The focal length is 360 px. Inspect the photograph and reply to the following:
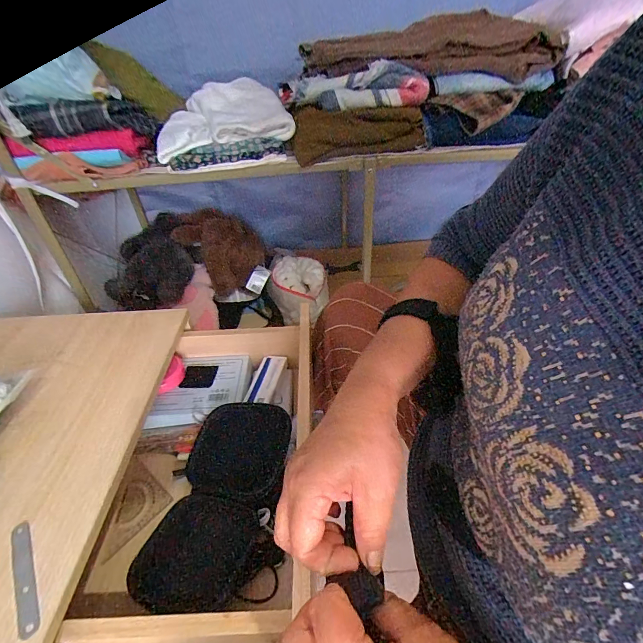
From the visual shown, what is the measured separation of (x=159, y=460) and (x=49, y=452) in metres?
0.146

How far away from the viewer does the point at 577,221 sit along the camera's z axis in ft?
0.622

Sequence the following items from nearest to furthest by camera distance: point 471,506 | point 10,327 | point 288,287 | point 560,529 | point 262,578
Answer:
1. point 560,529
2. point 471,506
3. point 262,578
4. point 10,327
5. point 288,287

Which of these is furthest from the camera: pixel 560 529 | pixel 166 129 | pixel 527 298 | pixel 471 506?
pixel 166 129

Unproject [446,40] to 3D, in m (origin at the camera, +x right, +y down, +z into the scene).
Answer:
(0.261, -0.587, 0.751)

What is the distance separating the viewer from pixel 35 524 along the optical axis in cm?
36.7

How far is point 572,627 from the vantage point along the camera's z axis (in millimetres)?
143

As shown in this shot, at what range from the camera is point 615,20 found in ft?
2.107

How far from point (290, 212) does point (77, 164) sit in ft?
1.841

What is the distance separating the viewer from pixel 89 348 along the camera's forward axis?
1.884 feet

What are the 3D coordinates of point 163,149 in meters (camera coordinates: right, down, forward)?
(-0.295, -0.320, 0.669)

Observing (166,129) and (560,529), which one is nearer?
(560,529)

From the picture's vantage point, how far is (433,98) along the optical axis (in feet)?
2.223

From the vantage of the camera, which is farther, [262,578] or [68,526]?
[262,578]

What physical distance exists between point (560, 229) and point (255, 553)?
0.460 m

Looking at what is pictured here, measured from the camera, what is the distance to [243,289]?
3.441ft

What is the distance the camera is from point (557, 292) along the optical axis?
0.188m

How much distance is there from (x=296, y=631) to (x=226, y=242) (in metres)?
0.980

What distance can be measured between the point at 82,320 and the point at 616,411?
728 millimetres

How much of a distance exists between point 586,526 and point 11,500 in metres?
0.512

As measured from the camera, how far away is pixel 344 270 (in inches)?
47.44

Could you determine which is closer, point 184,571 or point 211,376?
point 184,571

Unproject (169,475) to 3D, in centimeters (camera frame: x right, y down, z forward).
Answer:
(-22.2, 22.5, 52.3)
